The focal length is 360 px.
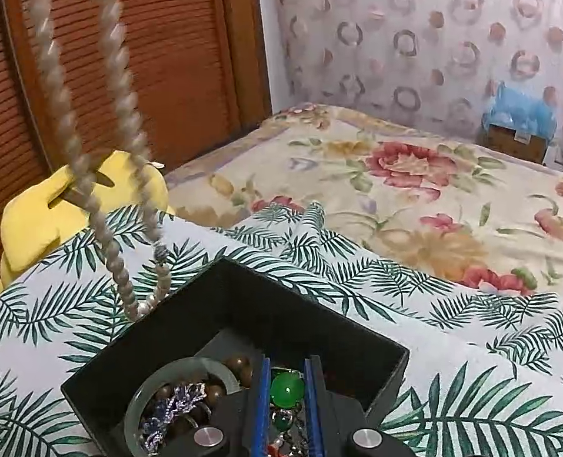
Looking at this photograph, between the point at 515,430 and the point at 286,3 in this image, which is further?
the point at 286,3

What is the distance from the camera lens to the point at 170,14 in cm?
93.5

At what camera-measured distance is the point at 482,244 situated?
70.2 cm

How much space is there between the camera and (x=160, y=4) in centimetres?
89.1

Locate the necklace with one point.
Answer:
(112, 245)

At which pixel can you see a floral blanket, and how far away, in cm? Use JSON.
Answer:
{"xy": [436, 199], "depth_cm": 86.6}

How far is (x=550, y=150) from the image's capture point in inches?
57.26

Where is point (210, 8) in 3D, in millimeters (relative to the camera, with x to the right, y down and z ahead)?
(-238, -755, 1052)

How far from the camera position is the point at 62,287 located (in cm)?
30.9

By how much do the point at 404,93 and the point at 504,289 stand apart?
151.7 centimetres

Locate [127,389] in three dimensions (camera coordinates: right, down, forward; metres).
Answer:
(-0.092, 0.092, 0.185)

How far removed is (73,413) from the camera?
19.5 cm

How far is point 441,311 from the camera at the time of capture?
1.800 feet

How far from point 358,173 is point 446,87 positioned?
1099mm

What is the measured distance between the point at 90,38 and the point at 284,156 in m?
0.655

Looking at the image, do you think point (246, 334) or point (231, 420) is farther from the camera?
point (246, 334)

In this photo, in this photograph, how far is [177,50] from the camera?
1.008 metres

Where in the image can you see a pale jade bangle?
[170, 372]

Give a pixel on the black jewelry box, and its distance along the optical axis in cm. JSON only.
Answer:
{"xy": [324, 335], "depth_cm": 18.1}

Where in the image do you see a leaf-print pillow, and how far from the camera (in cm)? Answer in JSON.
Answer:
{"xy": [495, 410], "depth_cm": 16.4}

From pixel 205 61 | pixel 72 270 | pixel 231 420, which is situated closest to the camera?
pixel 231 420

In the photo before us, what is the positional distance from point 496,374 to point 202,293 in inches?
7.52
